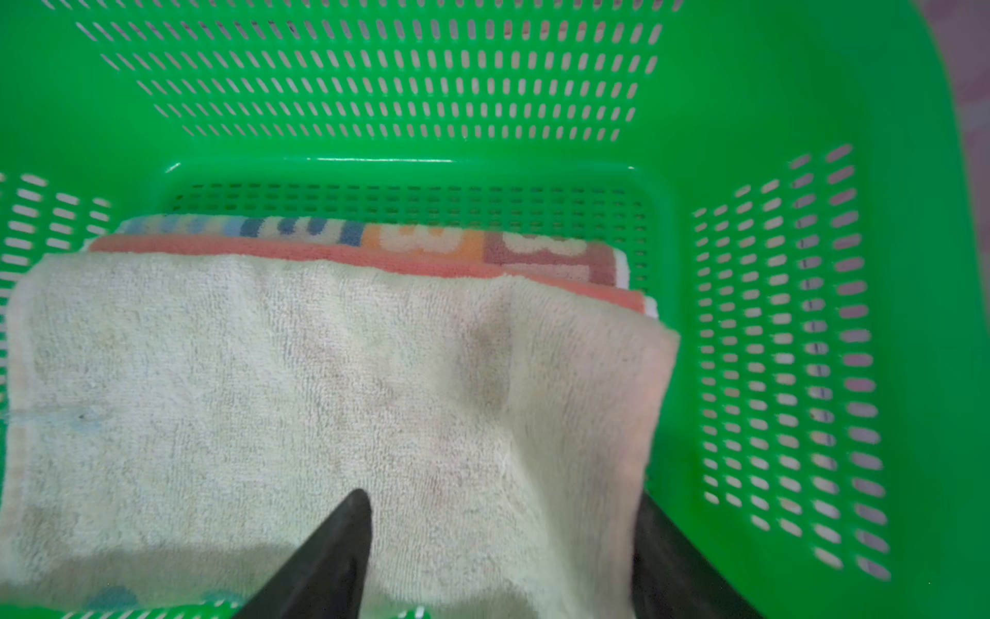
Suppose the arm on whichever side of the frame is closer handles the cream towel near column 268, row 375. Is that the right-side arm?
no

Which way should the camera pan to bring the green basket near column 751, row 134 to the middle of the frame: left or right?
right

